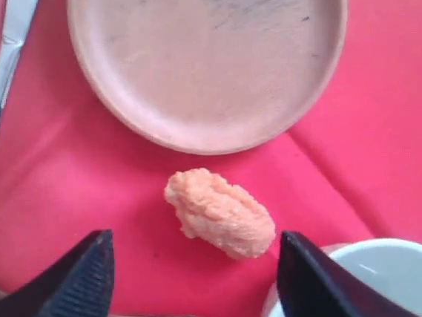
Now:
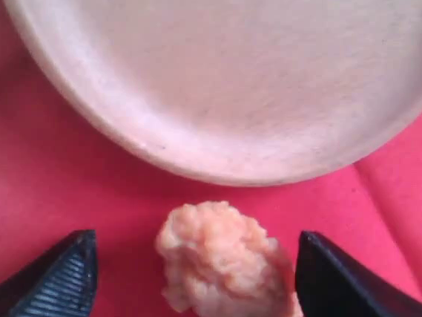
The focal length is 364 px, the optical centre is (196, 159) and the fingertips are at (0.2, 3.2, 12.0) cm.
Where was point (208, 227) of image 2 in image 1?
[187, 181]
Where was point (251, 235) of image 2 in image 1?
[217, 183]
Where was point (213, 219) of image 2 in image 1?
[190, 176]
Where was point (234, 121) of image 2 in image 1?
[209, 118]
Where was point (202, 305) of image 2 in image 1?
[197, 228]
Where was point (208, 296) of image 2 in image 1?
[197, 222]
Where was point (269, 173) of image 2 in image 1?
[231, 145]
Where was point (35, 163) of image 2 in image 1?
[99, 157]
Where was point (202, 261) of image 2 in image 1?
[188, 201]
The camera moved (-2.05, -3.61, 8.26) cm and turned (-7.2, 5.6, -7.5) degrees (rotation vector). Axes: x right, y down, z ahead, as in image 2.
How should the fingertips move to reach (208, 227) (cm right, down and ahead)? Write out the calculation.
In image 1: (187, 181)
Lens distortion: small
With the camera's turn undone = (187, 181) rotated by (7.2, -5.6, 7.5) degrees = (151, 132)
Parallax in y = 132 - 227 = -95 px
Pixels from centre = 132 - 159 = -27 px
Depth = (focal length * move down - pixels from centre * move ahead) / parallax = (364 * (-3.61) - (-27) * 8.26) / (-95) = (-1314.04 - (-223.02)) / (-95) = -1091.02 / (-95) = 11.5 cm
Right of the camera = (x - centre x) * depth / focal length = (208 - 196) * 11.5 / 364 = 0.4 cm
Down from the camera = (y - centre y) * depth / focal length = (227 - 159) * 11.5 / 364 = 2.1 cm
Offset = (right, down, depth) - fingertips = (0.4, 2.1, 11.5) - (0.2, 3.2, 12.0) = (0.2, -1.1, -0.5) cm
Between the fingers? maybe
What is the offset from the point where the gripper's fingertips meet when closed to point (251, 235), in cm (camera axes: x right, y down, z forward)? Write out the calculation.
In image 1: (217, 183)
Lens distortion: small
With the camera's turn undone = (217, 183) rotated by (7.2, -5.6, 7.5) degrees = (181, 137)
Parallax in y = 137 - 235 = -98 px
Pixels from centre = 137 - 159 = -22 px
Depth = (focal length * move down - pixels from centre * move ahead) / parallax = (364 * (-3.61) - (-22) * 8.26) / (-98) = (-1314.04 - (-181.72)) / (-98) = -1132.32 / (-98) = 11.6 cm
Right of the camera = (x - centre x) * depth / focal length = (251 - 196) * 11.6 / 364 = 1.8 cm
Down from the camera = (y - centre y) * depth / focal length = (235 - 159) * 11.6 / 364 = 2.4 cm
Offset = (right, down, depth) - fingertips = (1.8, 2.4, 11.6) - (0.2, 3.2, 12.0) = (1.6, -0.8, -0.4) cm
Between the fingers? yes
